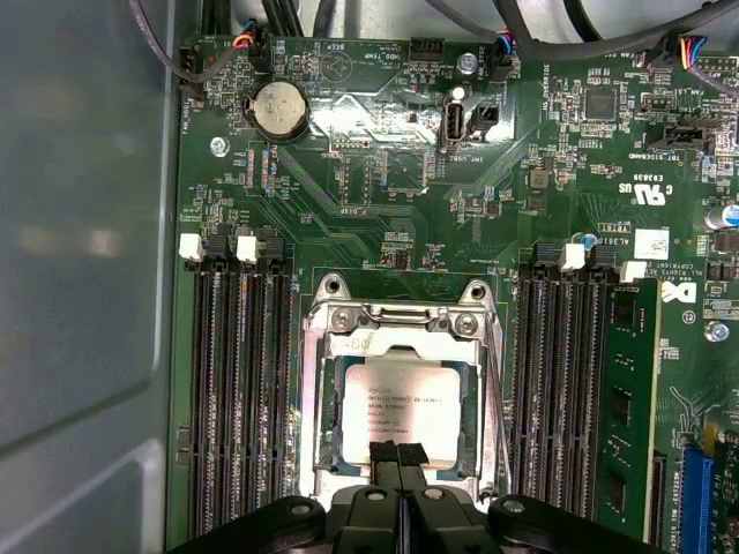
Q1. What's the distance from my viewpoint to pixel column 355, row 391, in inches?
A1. That's 6.7 inches.

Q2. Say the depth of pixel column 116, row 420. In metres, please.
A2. Roughly 0.147 metres.

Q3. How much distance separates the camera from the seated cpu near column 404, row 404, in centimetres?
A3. Estimated at 16.9 centimetres.

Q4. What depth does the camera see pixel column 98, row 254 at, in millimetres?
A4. I'd say 135 millimetres.

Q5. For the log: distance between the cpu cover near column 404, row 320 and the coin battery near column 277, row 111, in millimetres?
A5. About 92 millimetres apart.

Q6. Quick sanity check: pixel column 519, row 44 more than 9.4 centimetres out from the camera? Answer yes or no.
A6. Yes

